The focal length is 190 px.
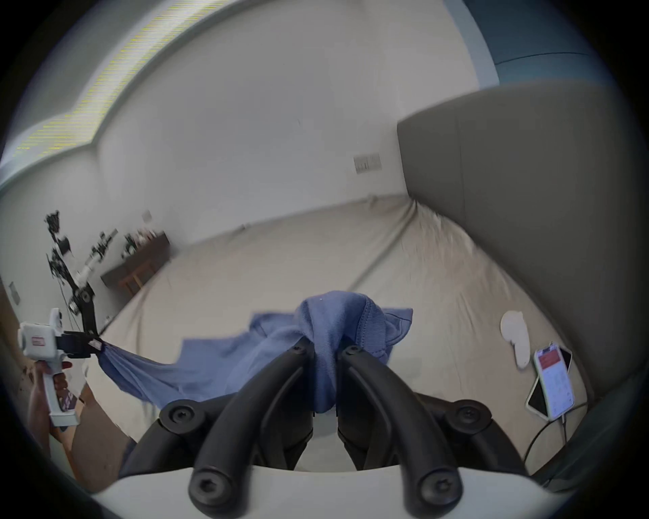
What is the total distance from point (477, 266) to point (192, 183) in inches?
78.89

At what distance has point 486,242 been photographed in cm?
51.2

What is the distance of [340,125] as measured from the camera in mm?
1060

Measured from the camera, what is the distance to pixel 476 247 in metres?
0.542

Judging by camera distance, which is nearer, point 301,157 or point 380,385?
point 380,385

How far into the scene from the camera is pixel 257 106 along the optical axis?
102.1 centimetres

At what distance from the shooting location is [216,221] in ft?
5.078

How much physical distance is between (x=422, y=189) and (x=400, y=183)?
26.5 centimetres

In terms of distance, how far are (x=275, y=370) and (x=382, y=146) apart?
136.3 cm

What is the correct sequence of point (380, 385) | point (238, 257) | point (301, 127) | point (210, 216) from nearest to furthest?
point (380, 385), point (238, 257), point (301, 127), point (210, 216)

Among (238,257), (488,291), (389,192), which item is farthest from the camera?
(389,192)

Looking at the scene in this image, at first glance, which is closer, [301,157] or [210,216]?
[301,157]

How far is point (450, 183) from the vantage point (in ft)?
2.249

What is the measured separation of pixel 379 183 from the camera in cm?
123.9

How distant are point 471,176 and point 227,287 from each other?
1020 mm

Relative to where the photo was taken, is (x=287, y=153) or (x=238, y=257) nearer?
(x=238, y=257)

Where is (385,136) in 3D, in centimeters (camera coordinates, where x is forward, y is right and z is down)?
(105.7, 40.3, -81.6)

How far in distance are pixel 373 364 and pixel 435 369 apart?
315 mm

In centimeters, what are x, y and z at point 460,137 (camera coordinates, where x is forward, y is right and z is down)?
(48.9, 49.2, -44.5)

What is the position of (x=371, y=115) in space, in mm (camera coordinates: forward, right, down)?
(995, 308, -940)

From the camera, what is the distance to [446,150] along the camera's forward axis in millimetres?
628

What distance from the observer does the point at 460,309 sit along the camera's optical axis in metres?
0.367

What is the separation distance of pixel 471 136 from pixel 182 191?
2087 mm
